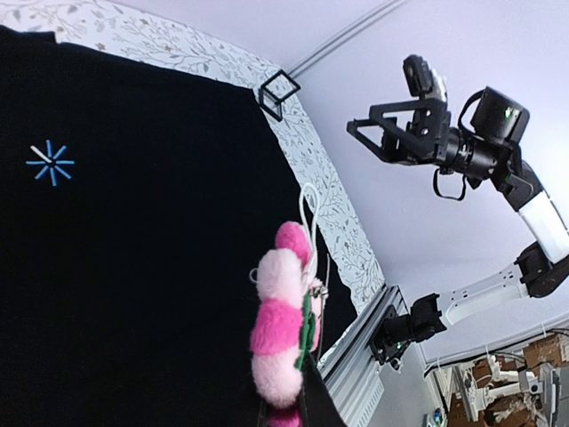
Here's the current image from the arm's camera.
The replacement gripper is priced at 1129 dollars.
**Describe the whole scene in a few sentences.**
A large black surface with a pale, leaf-patterned border fills the left side, and a small blue starburst with one white ray sits on it. A fluffy pink and white object hangs in the lower middle. On the right, a black and white robot arm stands out against a pale wall, with cardboard boxes and clutter in the bottom corner.

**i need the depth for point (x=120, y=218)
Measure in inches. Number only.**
11.3

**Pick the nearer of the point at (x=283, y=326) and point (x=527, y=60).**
point at (x=283, y=326)

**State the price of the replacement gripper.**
The replacement gripper costs 1129 dollars.

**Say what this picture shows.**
A fuzzy pink and white striped object with a white cord loop is seen in front of a black surface, with a jointed black and white robot arm to the right.

